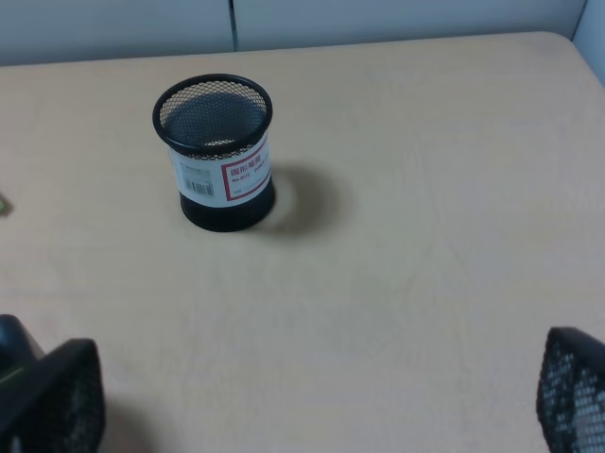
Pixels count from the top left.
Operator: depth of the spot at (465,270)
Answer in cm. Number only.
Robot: 45.4
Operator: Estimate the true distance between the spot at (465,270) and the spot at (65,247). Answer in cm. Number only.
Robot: 32.2
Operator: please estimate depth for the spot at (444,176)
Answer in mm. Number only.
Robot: 521
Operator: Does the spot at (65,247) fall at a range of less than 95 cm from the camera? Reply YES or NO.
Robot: YES.
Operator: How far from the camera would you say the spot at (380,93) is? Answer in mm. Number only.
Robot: 599
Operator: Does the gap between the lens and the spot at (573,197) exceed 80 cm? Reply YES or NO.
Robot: NO.
